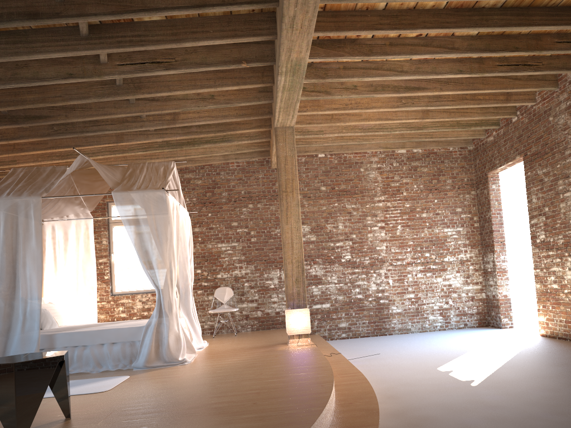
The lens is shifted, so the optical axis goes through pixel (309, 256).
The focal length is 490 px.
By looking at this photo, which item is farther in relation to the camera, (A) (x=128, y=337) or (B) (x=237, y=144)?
(B) (x=237, y=144)

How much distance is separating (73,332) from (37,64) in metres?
3.03

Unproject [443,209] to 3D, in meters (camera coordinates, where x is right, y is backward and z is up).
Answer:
(2.71, -9.99, 0.96)

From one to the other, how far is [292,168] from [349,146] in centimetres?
308

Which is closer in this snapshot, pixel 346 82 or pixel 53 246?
pixel 346 82

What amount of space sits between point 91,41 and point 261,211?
511 cm

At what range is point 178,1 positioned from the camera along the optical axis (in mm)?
4318

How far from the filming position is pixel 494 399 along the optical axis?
14.2 feet

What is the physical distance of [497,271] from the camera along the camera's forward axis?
941cm

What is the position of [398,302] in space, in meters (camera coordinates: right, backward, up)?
(1.77, -9.78, -0.91)

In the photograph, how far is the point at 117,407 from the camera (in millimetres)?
3805

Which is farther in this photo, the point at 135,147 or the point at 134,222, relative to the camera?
the point at 135,147

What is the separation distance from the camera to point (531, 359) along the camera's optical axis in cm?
610

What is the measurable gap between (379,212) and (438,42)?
439 centimetres

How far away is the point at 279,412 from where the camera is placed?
327cm

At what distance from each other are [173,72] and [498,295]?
23.1 ft

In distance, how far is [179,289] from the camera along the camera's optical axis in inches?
297

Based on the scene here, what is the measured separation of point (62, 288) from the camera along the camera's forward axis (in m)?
7.57

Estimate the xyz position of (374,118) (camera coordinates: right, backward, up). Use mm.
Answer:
(1056, -8066, 2266)

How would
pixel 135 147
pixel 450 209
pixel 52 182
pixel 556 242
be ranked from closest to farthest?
pixel 52 182
pixel 556 242
pixel 135 147
pixel 450 209

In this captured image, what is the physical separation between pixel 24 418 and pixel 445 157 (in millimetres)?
8855

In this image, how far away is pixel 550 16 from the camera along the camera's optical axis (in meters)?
5.29

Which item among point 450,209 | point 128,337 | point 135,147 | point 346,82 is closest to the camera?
point 128,337
